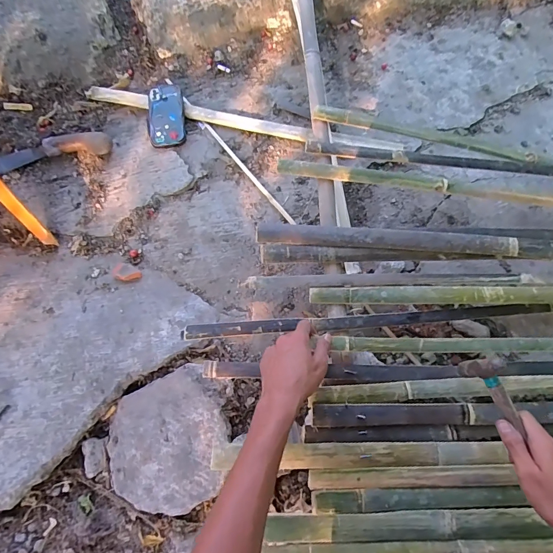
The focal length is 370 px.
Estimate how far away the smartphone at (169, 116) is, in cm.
87.0
